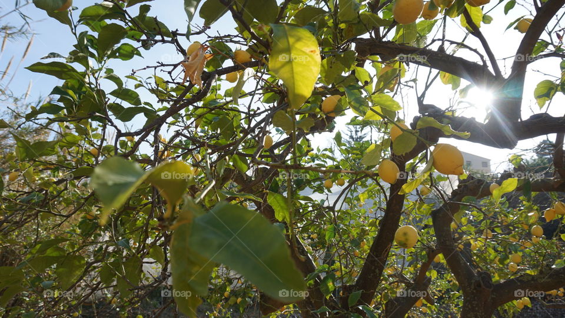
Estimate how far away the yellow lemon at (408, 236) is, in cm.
104.8
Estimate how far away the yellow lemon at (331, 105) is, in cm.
79.7
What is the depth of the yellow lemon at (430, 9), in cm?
89.5
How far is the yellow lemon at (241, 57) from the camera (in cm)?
81.9
